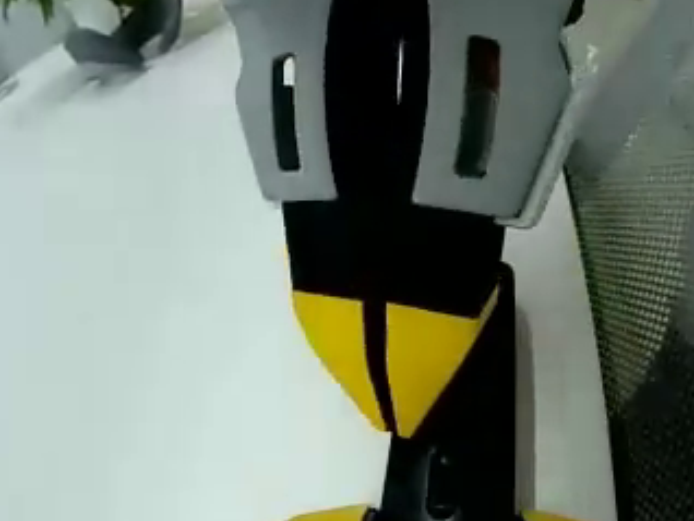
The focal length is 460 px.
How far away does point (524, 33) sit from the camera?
70 millimetres

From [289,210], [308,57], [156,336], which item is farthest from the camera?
[156,336]

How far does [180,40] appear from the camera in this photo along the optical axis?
0.583 meters

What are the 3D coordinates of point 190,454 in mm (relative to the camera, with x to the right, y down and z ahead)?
(-60, 69, 153)

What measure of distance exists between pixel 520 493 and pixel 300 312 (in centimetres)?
8.6

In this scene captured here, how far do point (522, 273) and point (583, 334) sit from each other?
0.039 meters

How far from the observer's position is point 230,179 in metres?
0.276

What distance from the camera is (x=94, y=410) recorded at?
0.564 ft

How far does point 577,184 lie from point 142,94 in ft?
1.400

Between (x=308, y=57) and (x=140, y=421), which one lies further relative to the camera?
(x=140, y=421)

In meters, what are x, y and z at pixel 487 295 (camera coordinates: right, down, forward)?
(0.032, 0.008, 0.101)

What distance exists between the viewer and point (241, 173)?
0.915ft

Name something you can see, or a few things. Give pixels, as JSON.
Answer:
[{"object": "white table", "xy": [57, 373]}]

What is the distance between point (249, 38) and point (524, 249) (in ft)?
0.485

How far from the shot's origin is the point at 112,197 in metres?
0.292

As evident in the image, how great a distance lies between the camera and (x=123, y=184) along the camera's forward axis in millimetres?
302

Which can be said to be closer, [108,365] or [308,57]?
[308,57]

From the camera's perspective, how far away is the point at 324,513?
98mm
